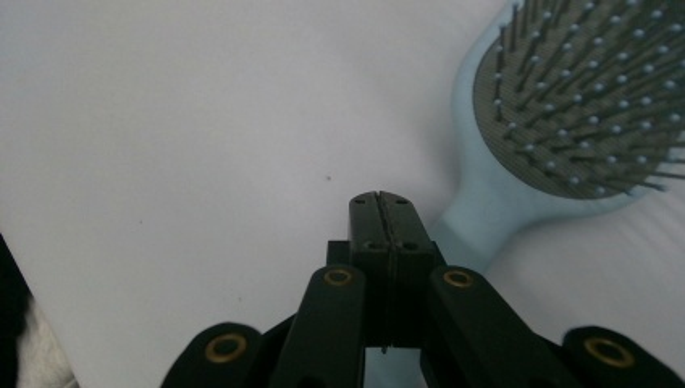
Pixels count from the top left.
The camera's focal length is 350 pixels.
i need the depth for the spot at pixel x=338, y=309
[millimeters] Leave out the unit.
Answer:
61
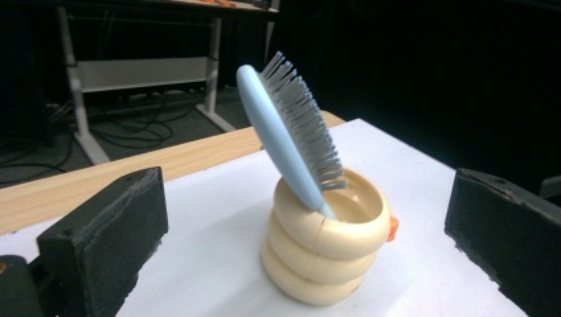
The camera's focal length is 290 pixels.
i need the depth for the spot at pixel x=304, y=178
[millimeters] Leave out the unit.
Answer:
185
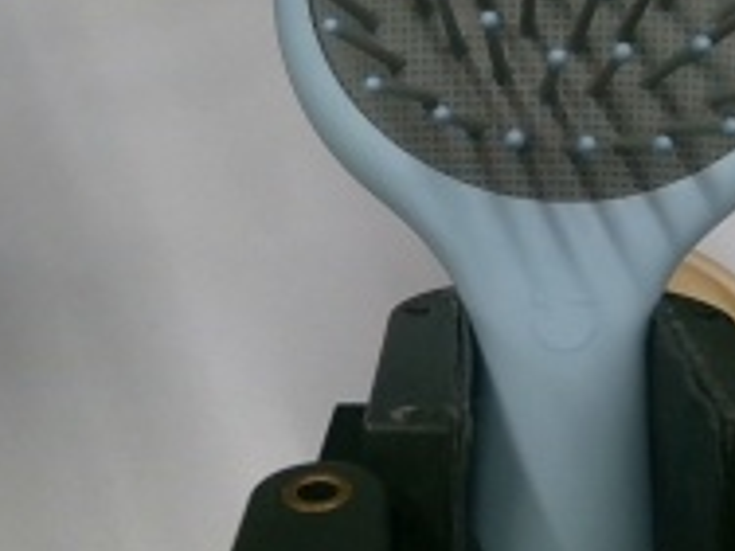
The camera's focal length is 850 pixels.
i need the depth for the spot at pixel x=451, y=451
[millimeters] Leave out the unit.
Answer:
71
